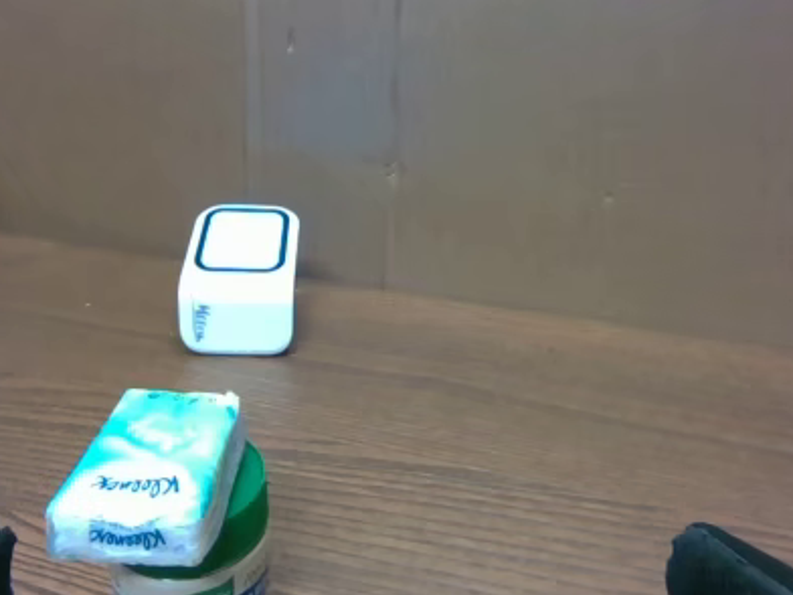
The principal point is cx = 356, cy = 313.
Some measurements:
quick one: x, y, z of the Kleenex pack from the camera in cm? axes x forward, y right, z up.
21.1, -7.0, -6.2
